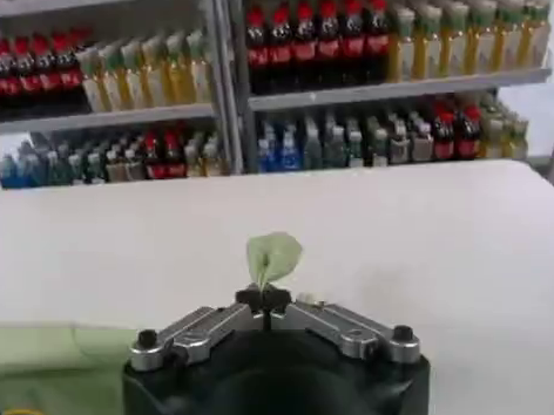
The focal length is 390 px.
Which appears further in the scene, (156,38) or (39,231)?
(156,38)

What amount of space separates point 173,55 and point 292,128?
1.541 ft

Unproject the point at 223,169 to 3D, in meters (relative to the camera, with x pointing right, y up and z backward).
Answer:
(-0.188, 0.132, -1.349)

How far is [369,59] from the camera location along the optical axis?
119.8 cm

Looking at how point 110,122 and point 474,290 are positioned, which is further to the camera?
point 110,122

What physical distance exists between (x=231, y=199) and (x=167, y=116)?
0.85 m

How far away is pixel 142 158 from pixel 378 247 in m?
1.14

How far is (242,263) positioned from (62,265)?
0.20 metres

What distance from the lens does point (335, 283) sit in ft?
1.18

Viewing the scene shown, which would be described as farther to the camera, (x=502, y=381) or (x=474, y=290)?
(x=474, y=290)

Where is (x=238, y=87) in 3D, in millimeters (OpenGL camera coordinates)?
(-121, 374, -1213)

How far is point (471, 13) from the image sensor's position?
3.756 feet

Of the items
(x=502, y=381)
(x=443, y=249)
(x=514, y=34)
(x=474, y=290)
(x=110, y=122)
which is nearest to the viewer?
(x=502, y=381)

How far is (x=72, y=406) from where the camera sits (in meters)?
0.27

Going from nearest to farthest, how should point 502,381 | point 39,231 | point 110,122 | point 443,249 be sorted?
point 502,381
point 443,249
point 39,231
point 110,122

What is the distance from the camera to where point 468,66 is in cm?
119.2

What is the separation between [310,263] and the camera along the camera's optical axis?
0.39 m

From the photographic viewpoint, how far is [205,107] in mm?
1234

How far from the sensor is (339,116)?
1453mm

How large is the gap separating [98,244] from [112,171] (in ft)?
3.28

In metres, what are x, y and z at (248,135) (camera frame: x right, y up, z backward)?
(-0.097, 0.238, -1.289)

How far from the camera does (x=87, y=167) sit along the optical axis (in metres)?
1.40

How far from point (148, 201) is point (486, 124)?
1.14 meters
